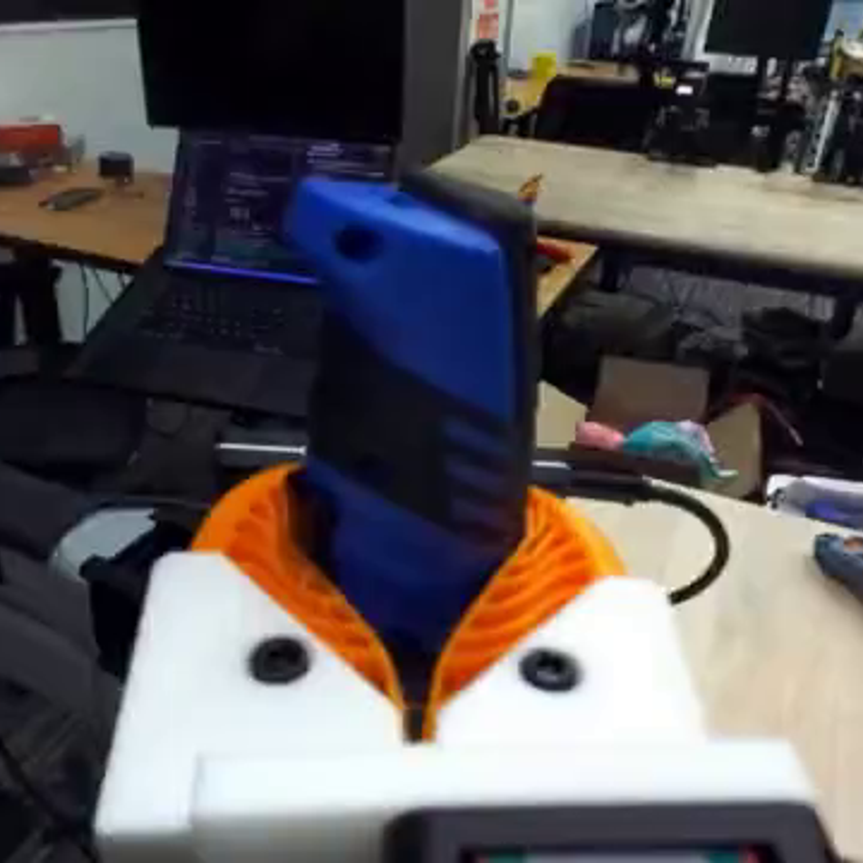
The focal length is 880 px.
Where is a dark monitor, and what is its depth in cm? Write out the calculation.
Position in the image: (274, 68)
Edges: (145, 70), (403, 70)
Apparent span = 403 - 145 = 258 px
Actual span: about 59.4 cm
Depth = focal length * actual span / apparent span = 880 * 59.4 / 258 = 202.6 cm
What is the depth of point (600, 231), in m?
2.061
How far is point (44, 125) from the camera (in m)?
2.170
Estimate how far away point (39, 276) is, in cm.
200.7
